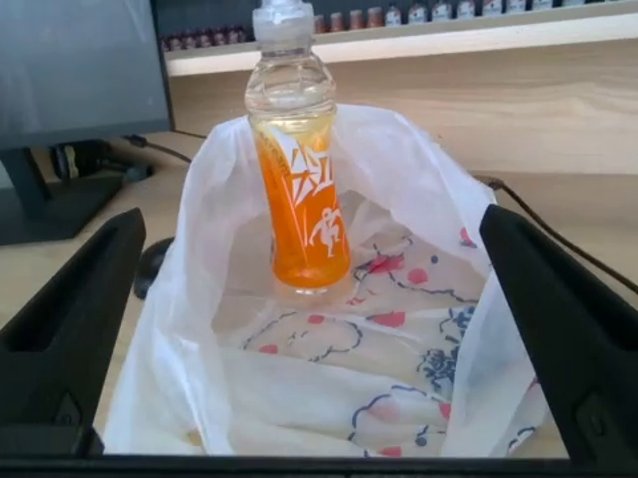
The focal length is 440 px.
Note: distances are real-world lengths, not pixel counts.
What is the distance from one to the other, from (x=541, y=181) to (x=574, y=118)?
0.076m

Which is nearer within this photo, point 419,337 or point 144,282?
point 419,337

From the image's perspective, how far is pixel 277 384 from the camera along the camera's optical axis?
11.46 inches

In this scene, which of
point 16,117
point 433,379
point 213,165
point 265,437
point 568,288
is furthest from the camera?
point 16,117

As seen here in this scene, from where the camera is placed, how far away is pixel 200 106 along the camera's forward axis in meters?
0.636

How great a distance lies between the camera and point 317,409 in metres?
0.271

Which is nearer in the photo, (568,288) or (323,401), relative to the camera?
(568,288)

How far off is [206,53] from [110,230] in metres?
0.480

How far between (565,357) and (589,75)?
0.512 meters

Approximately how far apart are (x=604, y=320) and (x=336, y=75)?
530 mm

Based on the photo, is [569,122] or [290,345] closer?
[290,345]

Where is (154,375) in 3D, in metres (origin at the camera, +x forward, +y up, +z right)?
(0.253, -0.082, -0.098)

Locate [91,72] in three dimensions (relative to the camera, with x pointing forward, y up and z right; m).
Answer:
(0.504, 0.202, -0.276)

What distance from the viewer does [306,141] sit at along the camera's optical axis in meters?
0.308

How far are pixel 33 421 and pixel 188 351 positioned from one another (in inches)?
8.03

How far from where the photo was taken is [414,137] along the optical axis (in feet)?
1.186

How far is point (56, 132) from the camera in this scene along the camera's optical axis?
1.717ft

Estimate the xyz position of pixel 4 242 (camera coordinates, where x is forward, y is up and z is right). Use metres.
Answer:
(0.517, -0.004, -0.396)

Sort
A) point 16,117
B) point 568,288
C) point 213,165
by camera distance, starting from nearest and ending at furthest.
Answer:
point 568,288, point 213,165, point 16,117

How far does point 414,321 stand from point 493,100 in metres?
0.326

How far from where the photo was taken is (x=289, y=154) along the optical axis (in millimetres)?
310

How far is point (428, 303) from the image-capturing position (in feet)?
1.179

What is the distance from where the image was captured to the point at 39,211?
0.576m
